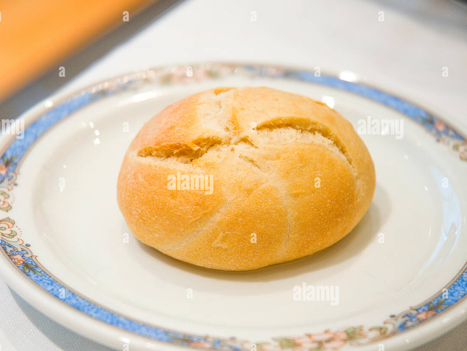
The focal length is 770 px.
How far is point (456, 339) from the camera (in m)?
0.263
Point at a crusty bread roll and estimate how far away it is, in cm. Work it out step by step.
Position in the image: (245, 178)
Edges: (117, 187), (374, 169)
Apparent size = sqrt((374 - 117)^2 + (187 - 169)^2) = 258 px
True size: about 9.2 cm
Distance from the camera = focal length * true size / apparent size = 770 * 9.2 / 258 = 27.5 cm
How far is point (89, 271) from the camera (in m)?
0.279
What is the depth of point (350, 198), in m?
0.282
